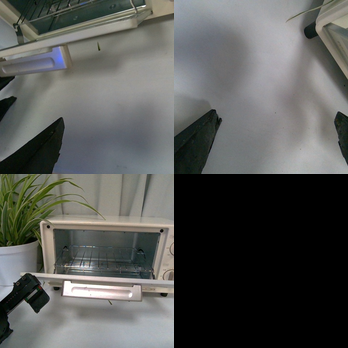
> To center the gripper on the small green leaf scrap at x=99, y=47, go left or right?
left
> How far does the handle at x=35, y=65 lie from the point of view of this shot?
20.4 centimeters
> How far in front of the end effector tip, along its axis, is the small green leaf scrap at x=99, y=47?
23.6 centimeters
